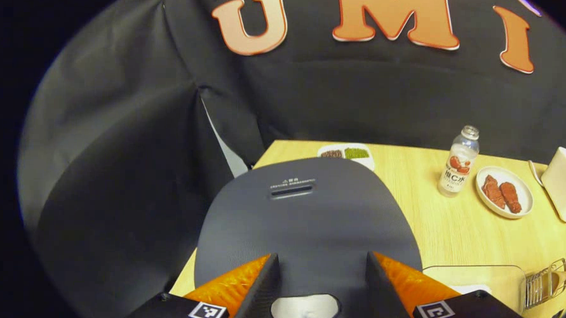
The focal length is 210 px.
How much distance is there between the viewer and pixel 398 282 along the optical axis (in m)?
0.080

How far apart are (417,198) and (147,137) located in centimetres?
92.4

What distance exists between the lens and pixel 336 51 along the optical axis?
0.504 metres

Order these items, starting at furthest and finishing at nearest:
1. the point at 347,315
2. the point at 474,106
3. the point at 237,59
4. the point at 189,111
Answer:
the point at 189,111, the point at 237,59, the point at 474,106, the point at 347,315

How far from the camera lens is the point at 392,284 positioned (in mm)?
79

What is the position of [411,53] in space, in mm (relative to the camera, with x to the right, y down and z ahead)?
(318, -335, 391)

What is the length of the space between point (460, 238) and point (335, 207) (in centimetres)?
31.1

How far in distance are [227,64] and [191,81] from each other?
20.9 centimetres

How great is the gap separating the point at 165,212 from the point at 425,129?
1065 mm

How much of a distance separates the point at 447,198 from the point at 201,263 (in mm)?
497

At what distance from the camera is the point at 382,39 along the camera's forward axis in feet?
1.348

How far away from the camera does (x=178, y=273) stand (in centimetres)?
80.0

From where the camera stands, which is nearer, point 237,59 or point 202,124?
point 237,59

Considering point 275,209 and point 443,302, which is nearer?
point 443,302

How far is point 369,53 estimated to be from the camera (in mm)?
459

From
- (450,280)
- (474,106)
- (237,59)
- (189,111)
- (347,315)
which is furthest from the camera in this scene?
(189,111)

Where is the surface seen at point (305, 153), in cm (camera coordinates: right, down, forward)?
(7.3, -1.9, 65.2)

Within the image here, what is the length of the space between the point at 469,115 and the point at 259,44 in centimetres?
70.9

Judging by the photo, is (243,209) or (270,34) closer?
(243,209)

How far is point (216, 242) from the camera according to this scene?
0.192m

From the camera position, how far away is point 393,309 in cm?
5.7

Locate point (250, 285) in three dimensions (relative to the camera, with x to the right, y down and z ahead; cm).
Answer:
(-2.3, 8.3, 9.8)

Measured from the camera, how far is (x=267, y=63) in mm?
641
